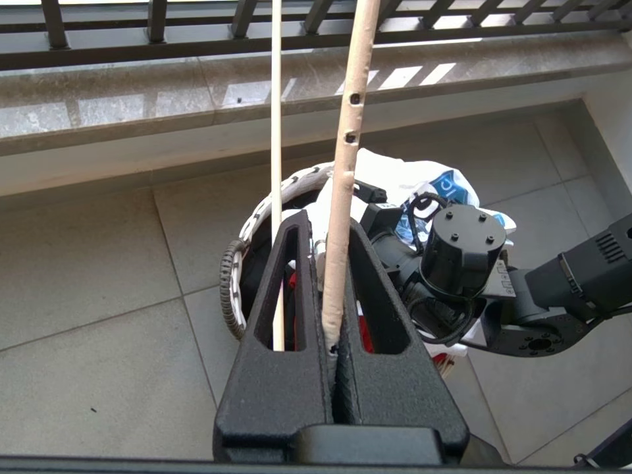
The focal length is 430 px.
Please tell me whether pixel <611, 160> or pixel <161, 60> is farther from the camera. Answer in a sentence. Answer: Comparing pixel <611, 160> with pixel <161, 60>, the object at greater depth is pixel <611, 160>.
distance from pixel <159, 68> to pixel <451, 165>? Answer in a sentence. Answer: Measured in 3D, the distance from pixel <159, 68> to pixel <451, 165> is 0.88 m.
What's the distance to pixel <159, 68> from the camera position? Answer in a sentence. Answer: The distance between the lens and pixel <159, 68> is 0.66 m.
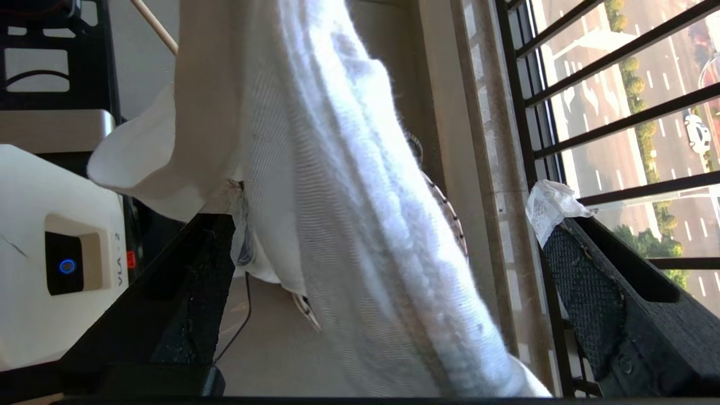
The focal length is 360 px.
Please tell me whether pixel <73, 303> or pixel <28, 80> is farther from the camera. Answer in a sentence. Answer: Comparing pixel <73, 303> with pixel <28, 80>, the object at greater depth is pixel <28, 80>.
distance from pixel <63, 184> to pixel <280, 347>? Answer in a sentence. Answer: Measured in 3D, the distance from pixel <63, 184> to pixel <280, 347> is 0.66 m.
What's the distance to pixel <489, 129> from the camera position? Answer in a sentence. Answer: The distance between the lens and pixel <489, 129> is 0.90 m.
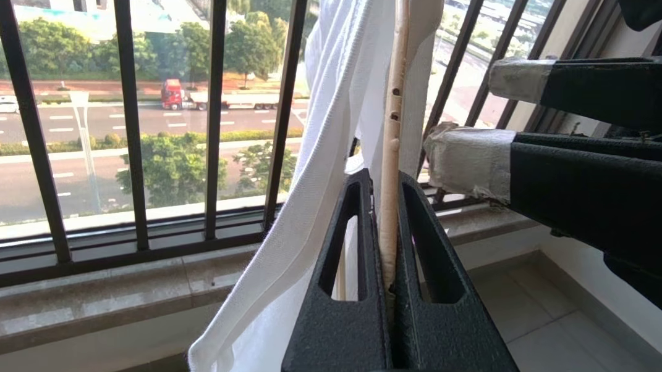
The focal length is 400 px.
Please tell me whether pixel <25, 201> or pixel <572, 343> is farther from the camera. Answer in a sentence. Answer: Comparing pixel <25, 201> with pixel <572, 343>, the object at greater depth is pixel <572, 343>.
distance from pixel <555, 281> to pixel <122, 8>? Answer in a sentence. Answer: Measured in 3D, the distance from pixel <555, 281> to pixel <122, 8> is 1.57 m.
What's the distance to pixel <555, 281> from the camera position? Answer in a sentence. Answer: The distance between the lens and pixel <555, 281> is 1.47 m.
